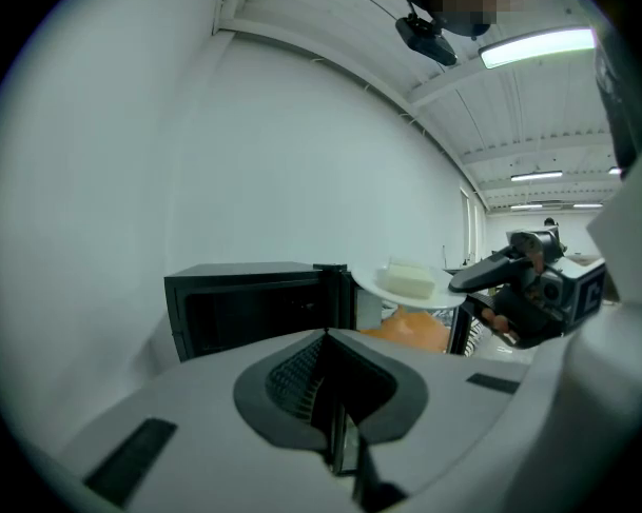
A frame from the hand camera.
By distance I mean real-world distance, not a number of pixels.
Distance (the spot at pixel 220,239, the spot at pixel 362,224): 85.1 cm
Distance (the spot at pixel 200,164, the spot at pixel 232,146): 18.1 cm
Distance (the spot at pixel 417,231, the spot at pixel 444,267): 90.6 cm
sensor-to-spot at pixel 232,146 distance: 64.8 cm
depth of the spot at pixel 362,224: 105.8 cm
distance from camera to the spot at pixel 423,202: 150.2 cm
estimated depth of the spot at pixel 417,231: 144.1 cm
depth of the spot at pixel 444,267: 184.0 cm
